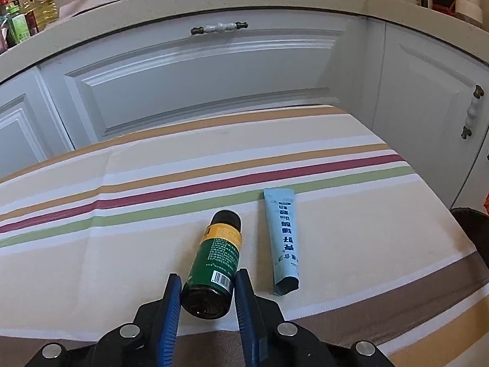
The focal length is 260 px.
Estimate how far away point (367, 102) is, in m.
0.596
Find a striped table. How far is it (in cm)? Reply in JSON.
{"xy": [34, 263], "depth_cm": 17.6}
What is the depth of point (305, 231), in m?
0.165
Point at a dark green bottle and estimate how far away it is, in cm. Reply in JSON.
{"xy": [214, 267], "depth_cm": 11.9}
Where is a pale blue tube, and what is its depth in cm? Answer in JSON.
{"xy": [283, 241], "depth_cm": 14.4}
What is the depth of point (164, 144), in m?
0.267
